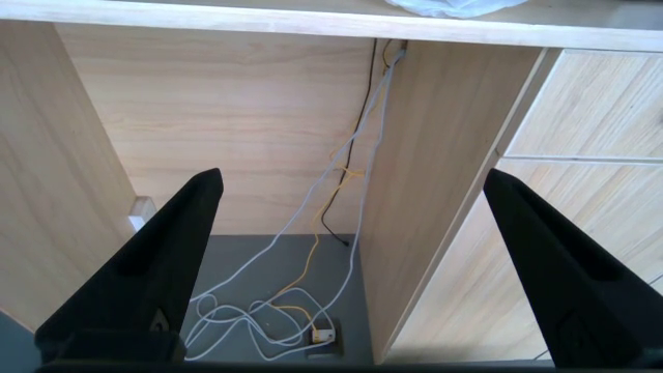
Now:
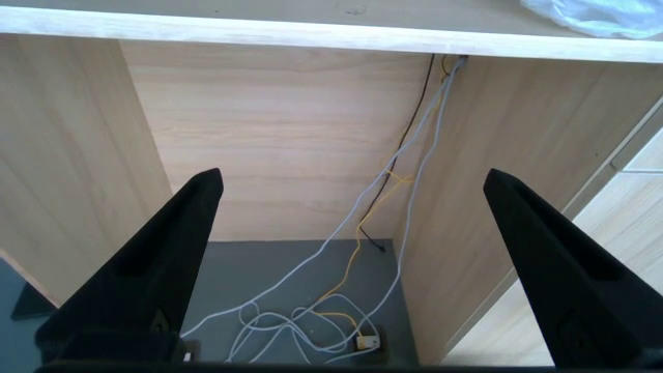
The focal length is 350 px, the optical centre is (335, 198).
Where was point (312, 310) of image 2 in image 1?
[270, 303]
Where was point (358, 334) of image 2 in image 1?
[312, 327]
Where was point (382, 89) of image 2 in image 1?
[329, 82]
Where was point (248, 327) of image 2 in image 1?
[204, 320]
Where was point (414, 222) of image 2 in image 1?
[370, 216]
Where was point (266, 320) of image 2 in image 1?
[223, 313]
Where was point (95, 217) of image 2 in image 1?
[28, 205]
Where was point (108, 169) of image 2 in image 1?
[44, 158]
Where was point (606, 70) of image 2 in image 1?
[493, 57]
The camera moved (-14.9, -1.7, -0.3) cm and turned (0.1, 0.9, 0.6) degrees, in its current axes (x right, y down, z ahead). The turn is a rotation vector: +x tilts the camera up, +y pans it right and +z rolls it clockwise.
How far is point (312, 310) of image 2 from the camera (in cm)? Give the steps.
In image 1: (270, 303)
Lens distortion: small
Without the rotation = (270, 303) rotated by (-0.1, -0.9, -0.6) degrees = (265, 305)
Shift in x = 265 - 312 = -47 px
Pixels from centre = 265 - 335 = -70 px
Depth = (focal length * move right - pixels from centre * move ahead) / shift = (350 * (-14.9) - (-70) * (-0.3)) / (-47) = (-5215 - 21) / (-47) = -5236 / (-47) = 111.4 cm
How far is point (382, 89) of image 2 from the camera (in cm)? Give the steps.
In image 1: (329, 82)
Lens distortion: small
Without the rotation = (329, 82) rotated by (-0.1, -0.9, -0.6) degrees = (322, 83)
Shift in x = 322 - 382 = -60 px
Pixels from centre = 322 - 335 = -13 px
Depth = (focal length * move right - pixels from centre * move ahead) / shift = (350 * (-14.9) - (-13) * (-0.3)) / (-60) = (-5215 - 3.9) / (-60) = -5218.9 / (-60) = 87.0 cm
